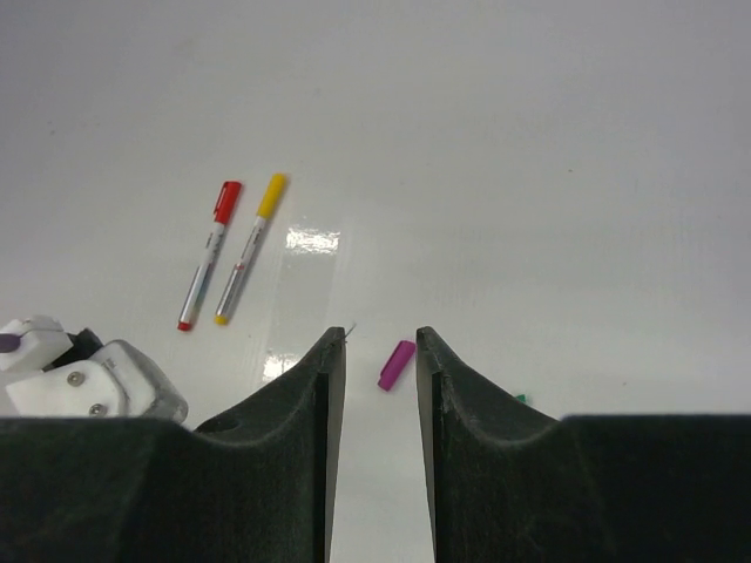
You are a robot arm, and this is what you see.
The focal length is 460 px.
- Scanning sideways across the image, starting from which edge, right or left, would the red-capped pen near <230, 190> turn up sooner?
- Left.
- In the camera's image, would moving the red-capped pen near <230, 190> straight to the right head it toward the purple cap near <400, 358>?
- Yes.
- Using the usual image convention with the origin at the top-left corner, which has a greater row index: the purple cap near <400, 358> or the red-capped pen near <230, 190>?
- The purple cap.
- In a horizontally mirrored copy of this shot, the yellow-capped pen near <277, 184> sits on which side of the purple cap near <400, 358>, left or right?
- Right.
